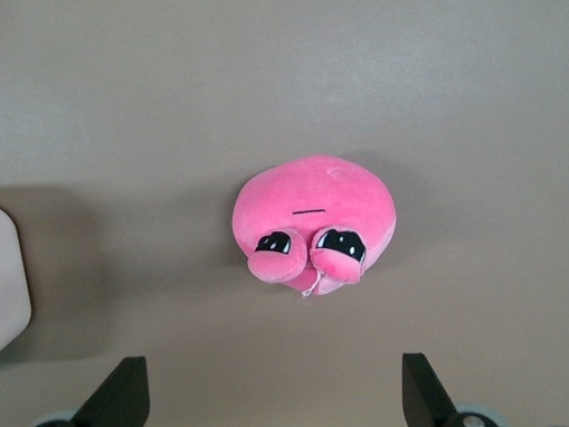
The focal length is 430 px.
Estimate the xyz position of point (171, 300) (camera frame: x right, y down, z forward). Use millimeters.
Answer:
(-160, 123, 624)

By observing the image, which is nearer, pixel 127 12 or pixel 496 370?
pixel 127 12

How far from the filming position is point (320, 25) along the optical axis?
53.6 cm

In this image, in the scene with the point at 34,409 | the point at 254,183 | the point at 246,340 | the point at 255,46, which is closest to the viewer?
the point at 254,183

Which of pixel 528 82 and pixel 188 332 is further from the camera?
pixel 188 332

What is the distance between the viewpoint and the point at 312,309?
2.008 ft

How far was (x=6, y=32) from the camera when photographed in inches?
22.25

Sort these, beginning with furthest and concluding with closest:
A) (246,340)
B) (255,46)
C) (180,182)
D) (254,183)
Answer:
(246,340) > (180,182) > (255,46) > (254,183)

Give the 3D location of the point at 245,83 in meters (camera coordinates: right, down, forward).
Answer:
(-0.050, -0.168, 0.557)

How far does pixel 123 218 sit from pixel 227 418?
334mm

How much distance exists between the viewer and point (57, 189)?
1.977ft

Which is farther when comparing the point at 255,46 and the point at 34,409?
the point at 34,409

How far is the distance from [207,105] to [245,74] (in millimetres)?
64

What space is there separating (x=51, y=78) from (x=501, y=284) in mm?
665

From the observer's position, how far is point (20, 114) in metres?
0.585

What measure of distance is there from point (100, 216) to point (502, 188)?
1.794ft

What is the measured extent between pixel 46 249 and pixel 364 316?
0.458 metres

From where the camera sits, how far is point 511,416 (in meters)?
0.624

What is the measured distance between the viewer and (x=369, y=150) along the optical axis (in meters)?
0.563

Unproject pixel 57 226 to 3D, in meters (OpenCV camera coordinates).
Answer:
(-0.315, 0.018, 0.613)

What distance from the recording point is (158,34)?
0.553 m

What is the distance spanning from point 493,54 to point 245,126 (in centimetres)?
32.9

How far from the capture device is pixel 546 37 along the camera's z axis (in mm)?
519
